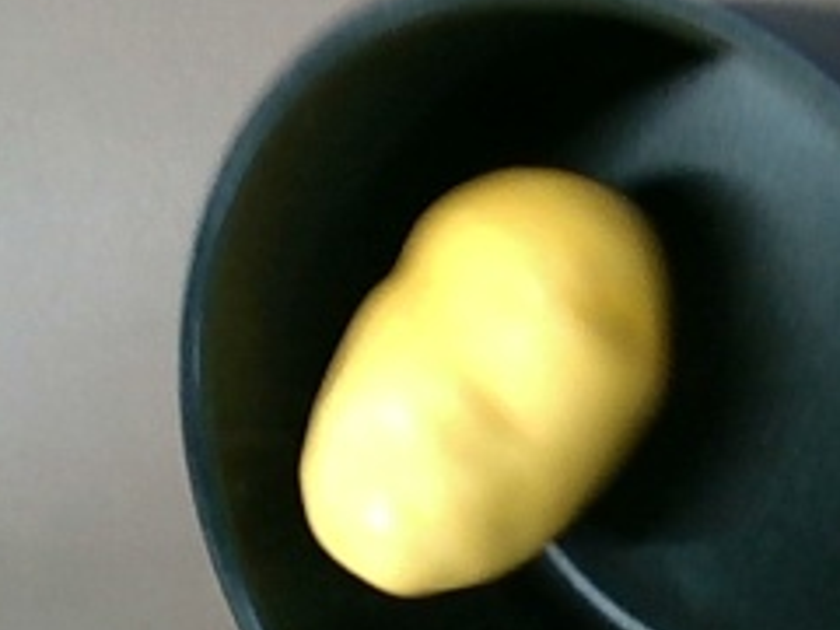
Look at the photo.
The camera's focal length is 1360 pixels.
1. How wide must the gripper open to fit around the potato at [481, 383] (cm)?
6.1
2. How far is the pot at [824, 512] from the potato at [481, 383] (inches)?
3.1
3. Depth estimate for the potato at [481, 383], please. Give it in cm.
25.8
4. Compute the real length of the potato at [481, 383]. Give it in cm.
9.1
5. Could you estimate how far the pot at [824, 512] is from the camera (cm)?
28.3
